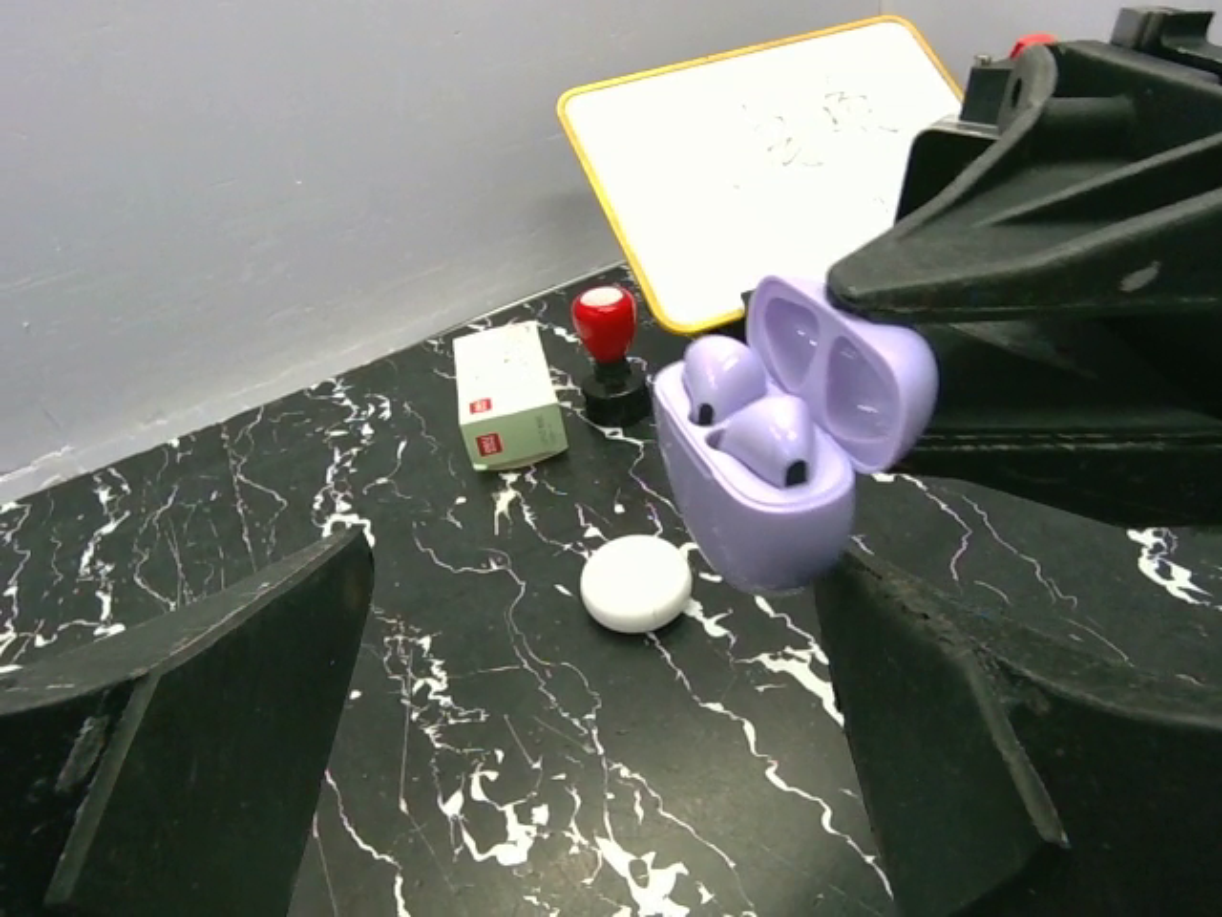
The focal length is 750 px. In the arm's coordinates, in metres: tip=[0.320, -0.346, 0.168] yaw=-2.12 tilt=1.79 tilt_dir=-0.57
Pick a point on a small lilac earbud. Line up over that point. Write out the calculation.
Small lilac earbud: pixel (722, 373)
Spot straight below the gripper: (654, 898)
Offset right in the picture ≈ 0.028 m
Offset up in the picture ≈ 0.004 m
Picture right, in the arm's axes = (cos(yaw), sin(yaw)) = (cos(-2.12), sin(-2.12)) = (-0.522, -0.853)
Picture up, in the arm's axes = (-sin(yaw), cos(yaw)) = (0.853, -0.522)
Move = offset right × picture right + offset up × picture up = 0.028 × (-0.522, -0.853) + 0.004 × (0.853, -0.522) = (-0.011, -0.026) m
Target = tip + move = (0.320, -0.346) + (-0.011, -0.026) = (0.309, -0.372) m
Length of the move = √((-0.011)² + (-0.026)²) = 0.028 m
Lined up before the move (within 0.02 m)? 0.028 ≥ 0.02, so no
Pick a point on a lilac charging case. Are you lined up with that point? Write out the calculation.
Lilac charging case: pixel (863, 377)
Spot straight below the gripper: (654, 898)
Offset right in the picture ≈ 0.049 m
Offset up in the picture ≈ -0.007 m (as if seen from straight overhead; perspective puts the point's pixel above the landing spot)
Picture right, in the arm's axes = (cos(yaw), sin(yaw)) = (cos(-2.12), sin(-2.12)) = (-0.522, -0.853)
Picture up, in the arm's axes = (-sin(yaw), cos(yaw)) = (0.853, -0.522)
Move = offset right × picture right + offset up × picture up = 0.049 × (-0.522, -0.853) + (-0.007) × (0.853, -0.522) = (-0.032, -0.038) m
Target = tip + move = (0.320, -0.346) + (-0.032, -0.038) = (0.288, -0.384) m
Length of the move = √((-0.032)² + (-0.038)²) = 0.050 m
Lined up (within 0.02 m)? 0.050 ≥ 0.02, so no
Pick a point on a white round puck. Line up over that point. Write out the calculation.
White round puck: pixel (638, 577)
Spot straight below the gripper: (654, 898)
Offset right in the picture ≈ 0.000 m
Offset up in the picture ≈ 0.124 m
Picture right, in the arm's axes = (cos(yaw), sin(yaw)) = (cos(-2.12), sin(-2.12)) = (-0.522, -0.853)
Picture up, in the arm's axes = (-sin(yaw), cos(yaw)) = (0.853, -0.522)
Move = offset right × picture right + offset up × picture up = 0.000 × (-0.522, -0.853) + 0.124 × (0.853, -0.522) = (0.106, -0.065) m
Target = tip + move = (0.320, -0.346) + (0.106, -0.065) = (0.426, -0.411) m
Length of the move = √(0.106² + (-0.065)²) = 0.124 m
Lined up before the move (within 0.02 m)? 0.124 ≥ 0.02, so no
